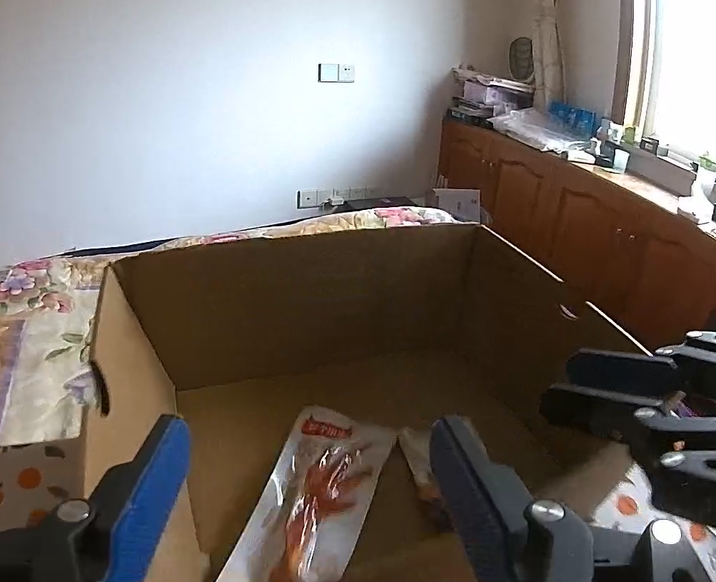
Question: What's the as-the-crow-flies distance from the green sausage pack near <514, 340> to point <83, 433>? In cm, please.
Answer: Green sausage pack not found.

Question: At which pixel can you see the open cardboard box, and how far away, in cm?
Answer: <315, 300>, 34.5 cm

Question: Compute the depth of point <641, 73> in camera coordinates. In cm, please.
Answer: 146.7

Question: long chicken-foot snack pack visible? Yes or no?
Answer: Yes.

